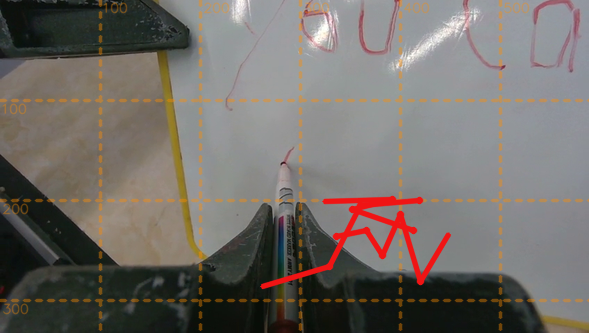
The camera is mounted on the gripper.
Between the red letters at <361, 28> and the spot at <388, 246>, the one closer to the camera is the red letters at <361, 28>.
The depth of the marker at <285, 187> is seventeen centimetres.
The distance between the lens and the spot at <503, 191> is eighteen centimetres.
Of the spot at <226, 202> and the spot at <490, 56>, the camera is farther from the spot at <226, 202>.
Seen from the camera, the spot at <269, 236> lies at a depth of eleven centimetres.
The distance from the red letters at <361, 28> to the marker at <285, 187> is ten centimetres.
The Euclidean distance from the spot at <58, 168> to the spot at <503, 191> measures forty-five centimetres.
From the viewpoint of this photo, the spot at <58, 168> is thirty-six centimetres away.
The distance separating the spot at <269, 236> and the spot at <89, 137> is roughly thirty-seven centimetres.
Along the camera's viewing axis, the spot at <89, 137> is thirty-seven centimetres out.
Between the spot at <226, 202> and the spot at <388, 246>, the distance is thirteen centimetres.
